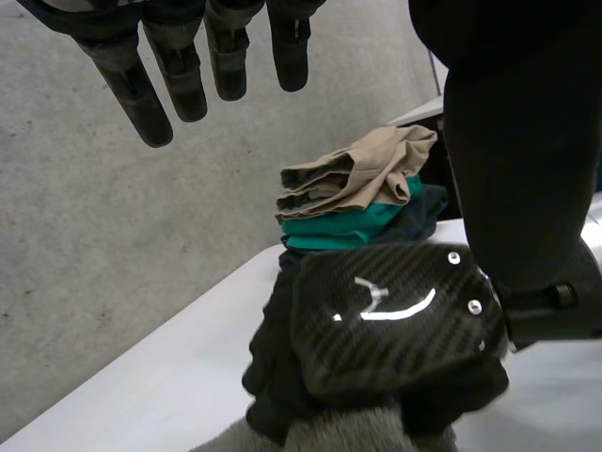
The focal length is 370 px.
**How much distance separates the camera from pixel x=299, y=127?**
45.4 inches

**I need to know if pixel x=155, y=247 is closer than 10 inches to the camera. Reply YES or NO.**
NO

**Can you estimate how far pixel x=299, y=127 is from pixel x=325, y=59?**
14.3 inches

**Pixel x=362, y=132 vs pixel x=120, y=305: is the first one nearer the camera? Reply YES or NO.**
NO

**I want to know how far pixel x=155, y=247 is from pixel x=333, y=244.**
14.4 inches

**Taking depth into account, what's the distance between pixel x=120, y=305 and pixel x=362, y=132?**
45.5 inches

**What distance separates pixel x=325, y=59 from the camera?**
52.6 inches

